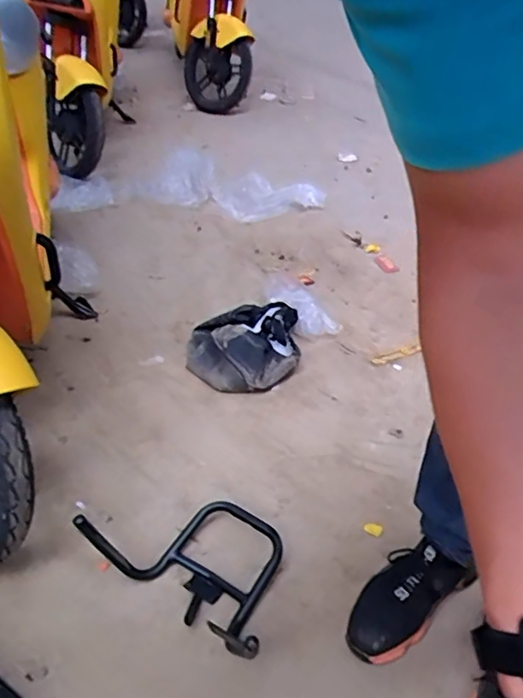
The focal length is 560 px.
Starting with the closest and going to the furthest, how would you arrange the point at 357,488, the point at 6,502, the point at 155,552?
1. the point at 6,502
2. the point at 155,552
3. the point at 357,488

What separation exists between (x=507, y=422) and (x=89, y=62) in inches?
93.02

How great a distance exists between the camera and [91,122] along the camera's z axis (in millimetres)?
2124

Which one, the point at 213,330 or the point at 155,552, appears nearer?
the point at 155,552

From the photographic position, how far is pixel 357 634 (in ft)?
2.502

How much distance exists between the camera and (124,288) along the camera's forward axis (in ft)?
5.190

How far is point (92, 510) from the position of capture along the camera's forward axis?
101.9 cm

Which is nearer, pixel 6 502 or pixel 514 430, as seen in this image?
pixel 514 430

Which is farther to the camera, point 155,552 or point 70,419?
point 70,419

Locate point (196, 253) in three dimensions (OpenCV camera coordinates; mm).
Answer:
(-199, -295, 1766)

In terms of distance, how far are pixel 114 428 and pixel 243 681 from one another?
0.588 metres

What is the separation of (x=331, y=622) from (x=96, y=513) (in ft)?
1.505

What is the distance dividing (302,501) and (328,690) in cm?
33.0

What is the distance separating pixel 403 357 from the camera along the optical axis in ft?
4.357

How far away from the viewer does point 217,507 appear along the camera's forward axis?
961 millimetres

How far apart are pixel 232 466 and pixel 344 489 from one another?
22.2 centimetres

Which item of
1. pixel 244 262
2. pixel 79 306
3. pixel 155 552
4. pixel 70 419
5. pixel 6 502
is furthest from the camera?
pixel 244 262

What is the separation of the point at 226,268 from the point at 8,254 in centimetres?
87.0

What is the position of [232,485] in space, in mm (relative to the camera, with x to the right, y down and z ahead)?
(-55, 259, 1048)

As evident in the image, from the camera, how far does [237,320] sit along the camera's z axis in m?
1.383

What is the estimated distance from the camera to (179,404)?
1.224m

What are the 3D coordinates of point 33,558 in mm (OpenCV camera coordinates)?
(-389, 360, 957)

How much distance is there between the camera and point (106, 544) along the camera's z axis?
2.845 feet
